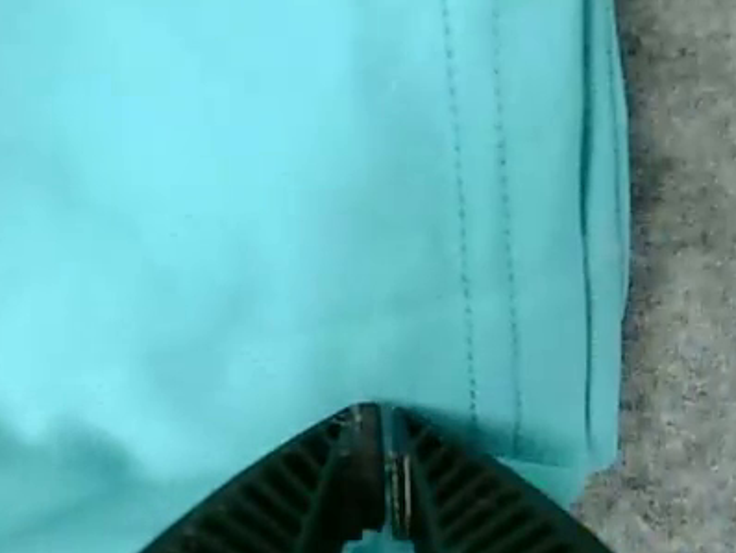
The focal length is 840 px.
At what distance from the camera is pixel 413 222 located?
0.463 ft

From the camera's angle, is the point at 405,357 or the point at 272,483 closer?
the point at 272,483

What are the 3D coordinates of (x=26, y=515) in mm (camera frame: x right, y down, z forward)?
(-59, 41, 149)

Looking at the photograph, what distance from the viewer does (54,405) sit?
14.7cm

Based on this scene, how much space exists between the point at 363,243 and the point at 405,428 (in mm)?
33

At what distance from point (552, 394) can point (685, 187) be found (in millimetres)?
50

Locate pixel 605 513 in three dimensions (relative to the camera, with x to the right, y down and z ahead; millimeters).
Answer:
(50, 50, 173)

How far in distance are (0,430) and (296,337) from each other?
2.07 inches

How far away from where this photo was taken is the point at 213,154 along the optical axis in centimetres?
14.1

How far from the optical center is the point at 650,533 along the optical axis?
0.175 metres

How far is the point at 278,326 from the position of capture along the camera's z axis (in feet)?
0.477

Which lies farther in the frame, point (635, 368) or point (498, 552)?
point (635, 368)

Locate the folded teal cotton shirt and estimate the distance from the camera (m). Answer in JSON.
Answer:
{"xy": [176, 135], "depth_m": 0.141}

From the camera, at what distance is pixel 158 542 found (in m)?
0.097

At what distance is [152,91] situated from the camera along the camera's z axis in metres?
0.139

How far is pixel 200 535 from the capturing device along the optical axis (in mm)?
99
